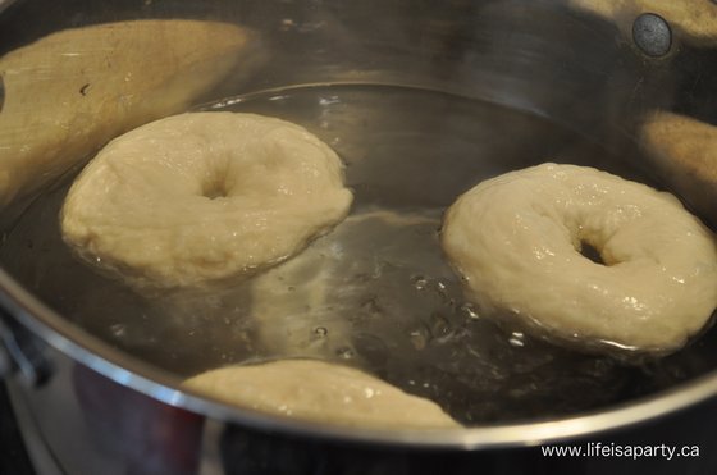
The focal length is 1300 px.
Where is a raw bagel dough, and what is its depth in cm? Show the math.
Pixel: (202, 197)
Opposite edges: (62, 220), (341, 177)
Size in pixels = sqrt((341 - 62)^2 + (220 - 177)^2) = 282 px
Real size ≈ 9.7 cm
Distance from the camera = focal length * real size / size in pixels = 1300 * 9.7 / 282 = 44.7 cm
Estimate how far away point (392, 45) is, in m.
0.54
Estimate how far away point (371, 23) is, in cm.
54.0
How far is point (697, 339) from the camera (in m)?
0.42
